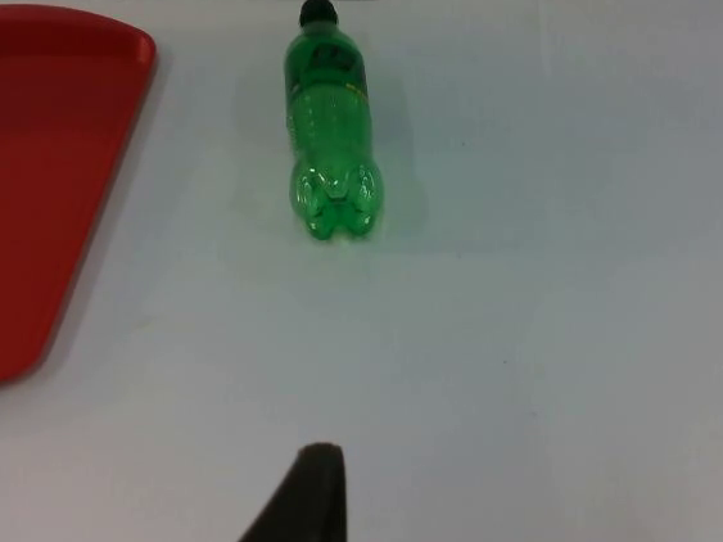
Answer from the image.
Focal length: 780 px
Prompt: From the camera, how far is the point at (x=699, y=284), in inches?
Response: 19 inches

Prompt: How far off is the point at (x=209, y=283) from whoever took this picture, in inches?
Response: 20 inches

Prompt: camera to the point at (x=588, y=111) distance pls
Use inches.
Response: 24 inches

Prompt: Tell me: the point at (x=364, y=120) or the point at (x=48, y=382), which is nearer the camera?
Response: The point at (x=48, y=382)

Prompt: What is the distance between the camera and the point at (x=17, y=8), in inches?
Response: 27 inches

